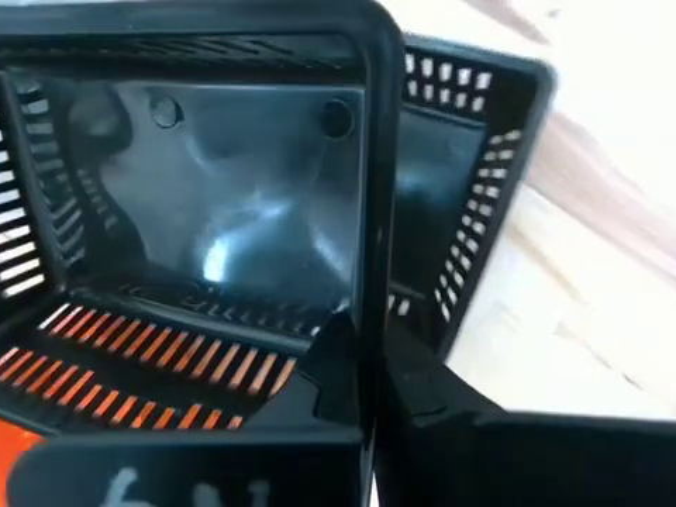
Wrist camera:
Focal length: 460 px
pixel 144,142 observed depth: 16.0 cm.
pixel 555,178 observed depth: 21.1 cm.
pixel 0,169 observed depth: 15.5 cm.
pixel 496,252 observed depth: 22.1 cm.
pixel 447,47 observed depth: 16.5 cm.
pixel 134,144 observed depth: 16.1 cm.
